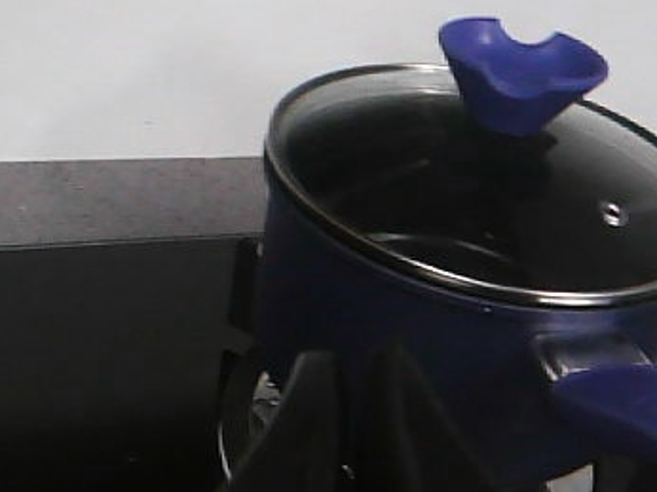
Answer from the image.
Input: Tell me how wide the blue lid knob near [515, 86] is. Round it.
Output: 5 centimeters
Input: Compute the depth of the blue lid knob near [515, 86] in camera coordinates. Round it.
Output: 31 centimeters
